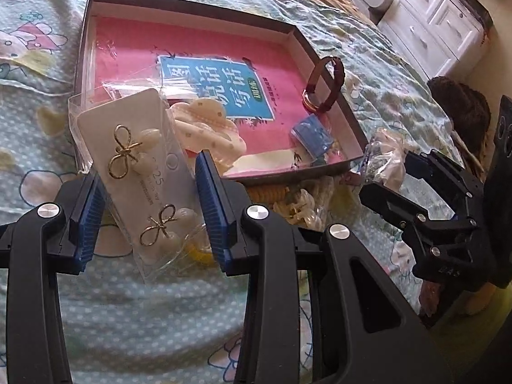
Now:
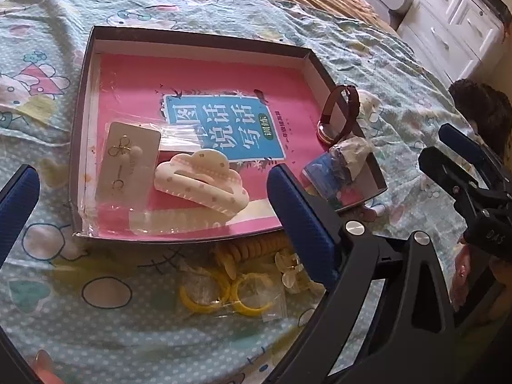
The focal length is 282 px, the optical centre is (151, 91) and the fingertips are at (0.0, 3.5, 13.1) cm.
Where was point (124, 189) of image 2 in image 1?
[123, 137]
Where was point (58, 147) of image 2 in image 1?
[56, 97]
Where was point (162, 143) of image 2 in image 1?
[160, 94]
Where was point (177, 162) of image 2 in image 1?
[176, 110]
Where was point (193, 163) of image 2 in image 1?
[192, 111]
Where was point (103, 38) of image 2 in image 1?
[101, 0]
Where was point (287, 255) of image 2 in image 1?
[284, 205]
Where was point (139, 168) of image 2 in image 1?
[137, 119]
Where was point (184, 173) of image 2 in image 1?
[184, 120]
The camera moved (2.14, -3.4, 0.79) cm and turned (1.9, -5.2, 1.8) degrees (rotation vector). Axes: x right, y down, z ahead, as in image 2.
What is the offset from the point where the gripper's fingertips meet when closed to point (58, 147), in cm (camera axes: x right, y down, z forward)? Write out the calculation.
Match in image 1: (56, 97)
Lens distortion: too large to triangulate
Depth ≈ 23.4 cm
Right of the camera ≈ -8.2 cm
Down from the camera ≈ 4.9 cm
Offset = (right, down, depth) − fingertips = (-8.2, 4.9, 23.4) − (0.0, 3.5, 13.1) = (-8.2, 1.4, 10.3) cm
Between the fingers? no
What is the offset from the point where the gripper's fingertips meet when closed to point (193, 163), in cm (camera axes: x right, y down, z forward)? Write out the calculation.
Match in image 1: (192, 111)
Lens distortion: small
Without the rotation = (192, 111) rotated by (-1.9, 5.2, -1.8) degrees = (219, 119)
Parallax in y = 119 − 163 = -44 px
Pixels from centre = 119 − 91 = 28 px
Depth = (focal length × move down − pixels from centre × move ahead) / parallax = (282 × (-3.4) − 28 × 0.79) / (-44) = (-958.8 − 22.12) / (-44) = -980.92 / (-44) = 22.3 cm
Right of the camera ≈ 3.5 cm
Down from the camera ≈ 5.8 cm
Offset = (right, down, depth) − fingertips = (3.5, 5.8, 22.3) − (0.0, 3.5, 13.1) = (3.5, 2.3, 9.2) cm
Between the fingers? no
